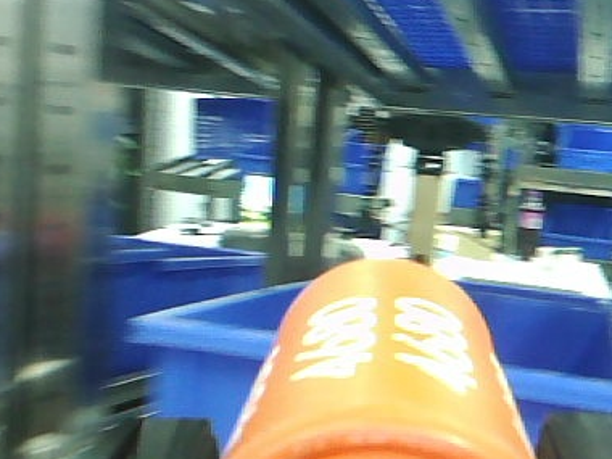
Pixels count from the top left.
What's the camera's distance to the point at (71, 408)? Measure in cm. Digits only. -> 70.2
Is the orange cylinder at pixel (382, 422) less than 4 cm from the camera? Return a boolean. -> False
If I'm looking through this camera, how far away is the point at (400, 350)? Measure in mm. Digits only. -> 109
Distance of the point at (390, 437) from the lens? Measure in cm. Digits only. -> 8.3
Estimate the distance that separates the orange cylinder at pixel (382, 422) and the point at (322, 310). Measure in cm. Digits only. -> 4.9
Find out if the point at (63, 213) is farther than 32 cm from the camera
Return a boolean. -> True
